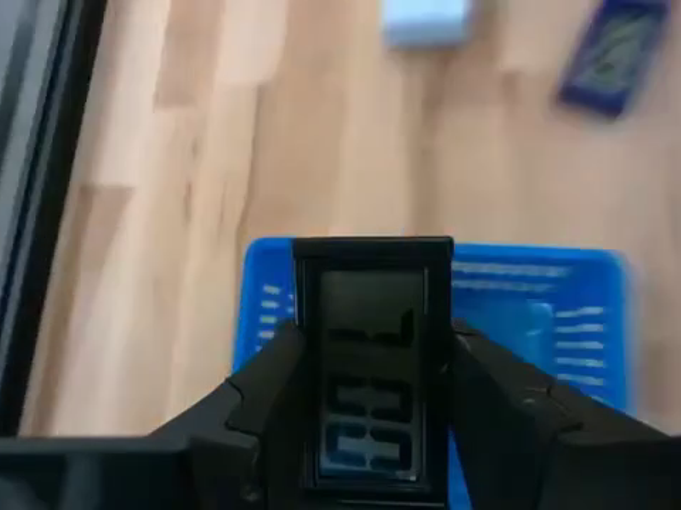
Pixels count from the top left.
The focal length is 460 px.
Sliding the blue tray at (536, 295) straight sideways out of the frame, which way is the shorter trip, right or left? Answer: right
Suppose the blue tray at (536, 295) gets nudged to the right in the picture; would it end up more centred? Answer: no
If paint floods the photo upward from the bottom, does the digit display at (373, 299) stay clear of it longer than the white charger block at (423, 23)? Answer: no
